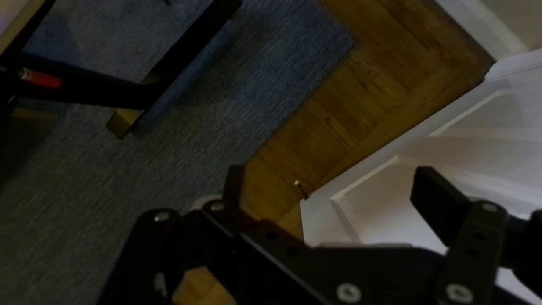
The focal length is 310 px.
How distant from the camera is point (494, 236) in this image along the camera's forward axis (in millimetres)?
93

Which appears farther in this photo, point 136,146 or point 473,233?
point 136,146

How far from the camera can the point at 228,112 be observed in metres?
1.284

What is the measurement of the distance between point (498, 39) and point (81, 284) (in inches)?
77.18

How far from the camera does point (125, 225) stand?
136.9cm

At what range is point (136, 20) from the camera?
1.275m

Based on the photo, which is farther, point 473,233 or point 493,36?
point 493,36

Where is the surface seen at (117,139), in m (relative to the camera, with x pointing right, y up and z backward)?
(-0.665, 0.058, -1.327)

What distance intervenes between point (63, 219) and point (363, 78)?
1428 millimetres

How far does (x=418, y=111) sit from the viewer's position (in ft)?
4.109

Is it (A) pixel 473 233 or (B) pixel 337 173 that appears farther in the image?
(B) pixel 337 173

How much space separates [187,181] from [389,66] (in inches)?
37.59

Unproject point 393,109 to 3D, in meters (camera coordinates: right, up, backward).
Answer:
(0.485, 0.178, -1.254)

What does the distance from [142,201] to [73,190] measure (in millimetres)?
314

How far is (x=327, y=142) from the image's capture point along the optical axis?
4.200 feet

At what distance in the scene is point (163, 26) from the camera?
49.95 inches

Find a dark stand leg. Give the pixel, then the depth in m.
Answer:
(186, 46), 1.147 m

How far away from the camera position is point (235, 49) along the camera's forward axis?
125.2cm
